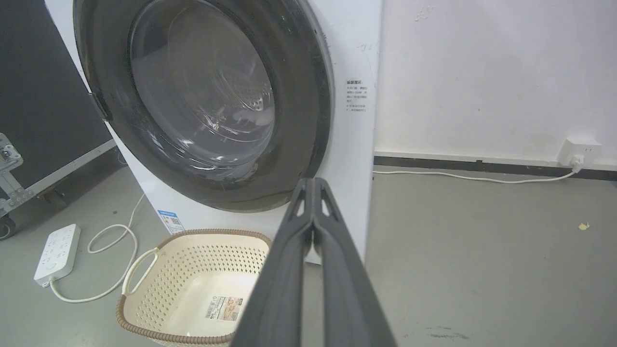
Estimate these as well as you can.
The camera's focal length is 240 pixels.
Query: What's the camera's distance to the door at (x=299, y=121) in cm? Tell me briefly.
Result: Looks like 34.6 cm.
Query: So how far away from us is the surface at (x=261, y=168) in this picture in cm? Tell me briefly.
Result: Approximately 43.0 cm.
Query: Taking the surface at (x=160, y=74) as the closer one, how much farther is the surface at (x=568, y=208) in cm? Tell me briefly.
Result: 25.8 cm farther.
Query: the depth at the surface at (x=161, y=196) in cm? Tell me briefly.
Result: Around 64.0 cm.
Query: How far off is the surface at (x=548, y=95) from whoever took this picture in cm? Tell me briefly.
Result: Looks like 71.0 cm.
Query: Measured from the camera, is the surface at (x=495, y=310) farther than the surface at (x=257, y=75)? (yes/no)
Result: Yes
Query: What's the distance between the surface at (x=495, y=310) and the door at (x=299, y=121) in cm? Tell me briefly.
Result: Just about 60.5 cm.
